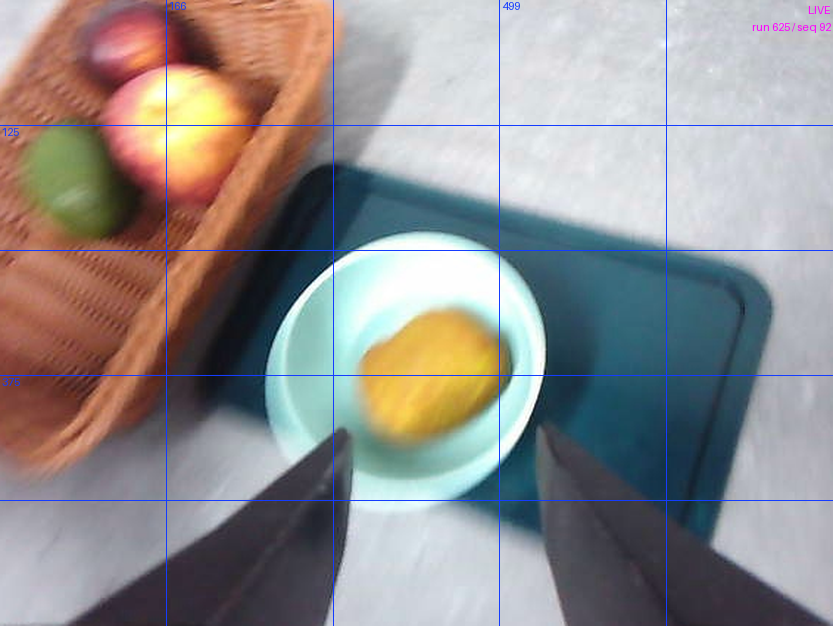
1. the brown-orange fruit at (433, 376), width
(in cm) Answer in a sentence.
My estimate is 5.2 cm.
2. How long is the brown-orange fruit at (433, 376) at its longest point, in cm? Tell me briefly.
close to 7.3 cm
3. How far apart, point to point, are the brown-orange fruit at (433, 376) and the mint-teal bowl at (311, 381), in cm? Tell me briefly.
roughly 6.0 cm
